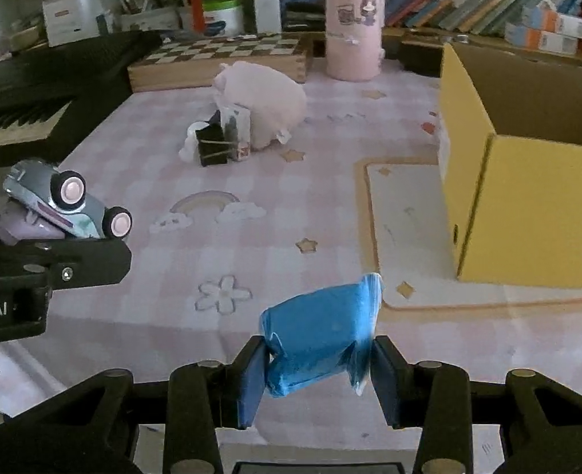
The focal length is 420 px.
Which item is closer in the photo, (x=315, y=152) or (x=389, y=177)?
(x=389, y=177)

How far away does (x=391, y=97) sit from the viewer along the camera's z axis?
560mm

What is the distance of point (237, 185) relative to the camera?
1.338 feet

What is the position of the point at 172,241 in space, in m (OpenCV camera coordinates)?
(-0.100, 0.003, 0.350)

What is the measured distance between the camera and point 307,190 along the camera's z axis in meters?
0.394

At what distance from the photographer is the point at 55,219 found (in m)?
0.143

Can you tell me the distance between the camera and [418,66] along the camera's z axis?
2.067ft

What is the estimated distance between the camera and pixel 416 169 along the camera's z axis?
411mm

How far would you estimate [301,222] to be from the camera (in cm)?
35.7

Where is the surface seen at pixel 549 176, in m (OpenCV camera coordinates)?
(0.155, -0.037, 0.222)

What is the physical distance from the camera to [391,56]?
0.705 metres

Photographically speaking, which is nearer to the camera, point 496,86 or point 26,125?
point 496,86

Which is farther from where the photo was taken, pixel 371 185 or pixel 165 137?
pixel 165 137

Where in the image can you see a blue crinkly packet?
(321,328)

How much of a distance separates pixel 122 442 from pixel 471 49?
430mm

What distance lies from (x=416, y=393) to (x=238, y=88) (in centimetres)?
40.1

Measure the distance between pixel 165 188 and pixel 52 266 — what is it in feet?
0.974

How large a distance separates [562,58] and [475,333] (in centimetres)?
70.0
